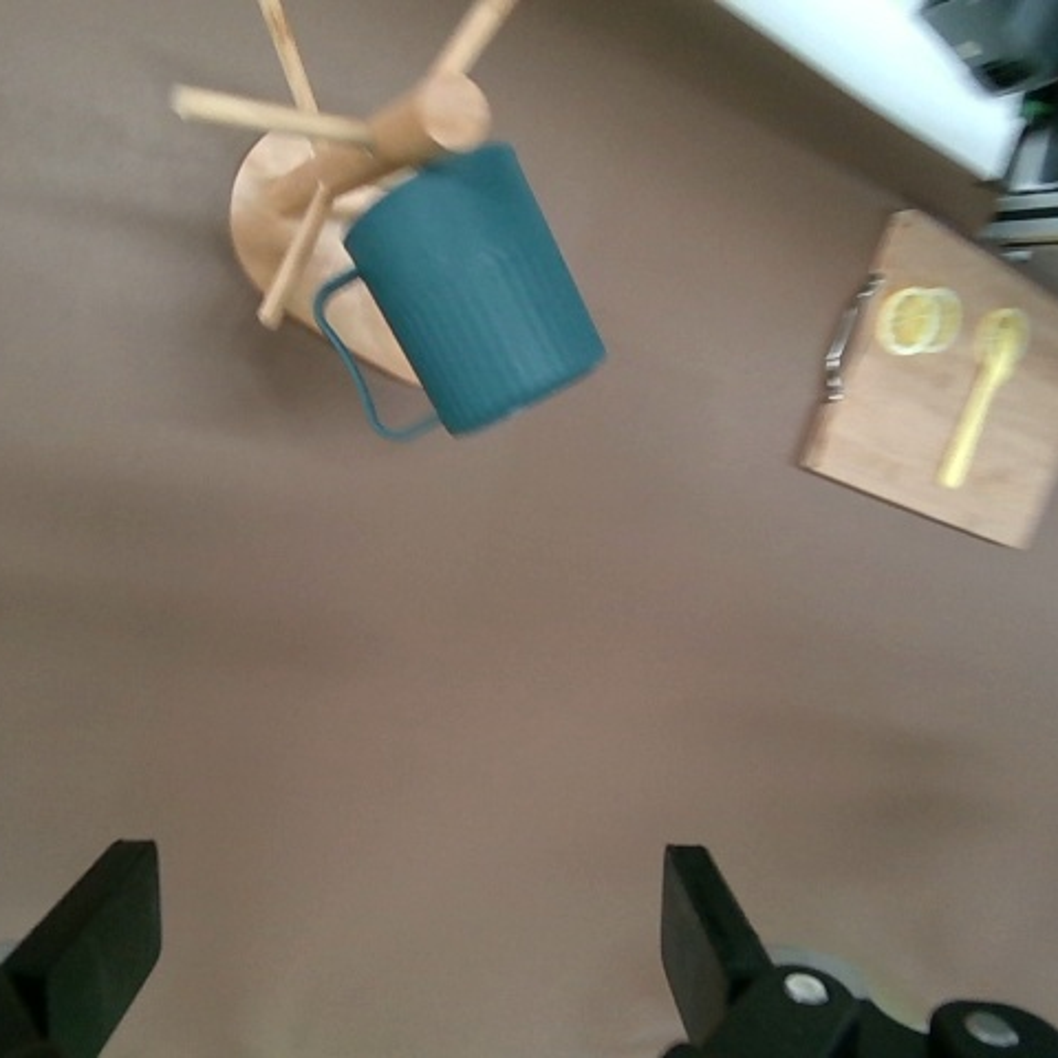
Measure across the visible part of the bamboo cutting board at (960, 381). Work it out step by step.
Real size ≈ 23.9 cm
Opposite edges: (910, 510), (1007, 266)
Size in the image = √((1007 − 910)² + (510 − 266)²) = 263 px
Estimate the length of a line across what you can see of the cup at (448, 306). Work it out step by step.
Real size ≈ 9.2 cm
Opposite edges: (394, 189), (500, 417)
Size in the image = √((500 − 394)² + (417 − 189)²) = 251 px
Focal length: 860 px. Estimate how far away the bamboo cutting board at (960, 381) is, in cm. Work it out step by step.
Depth = focal length × real size / size in the image = 860 × 23.9 / 263 = 78.2 cm
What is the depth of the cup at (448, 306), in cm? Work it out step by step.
Depth = focal length × real size / size in the image = 860 × 9.2 / 251 = 31.5 cm
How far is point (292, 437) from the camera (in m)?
0.59
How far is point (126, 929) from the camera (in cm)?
13.7
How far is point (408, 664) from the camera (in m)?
0.67
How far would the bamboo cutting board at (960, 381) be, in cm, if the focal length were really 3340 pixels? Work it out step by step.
Depth = focal length × real size / size in the image = 3340 × 23.9 / 263 = 303.5 cm
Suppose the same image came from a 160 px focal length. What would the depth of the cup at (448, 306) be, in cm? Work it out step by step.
Depth = focal length × real size / size in the image = 160 × 9.2 / 251 = 5.9 cm
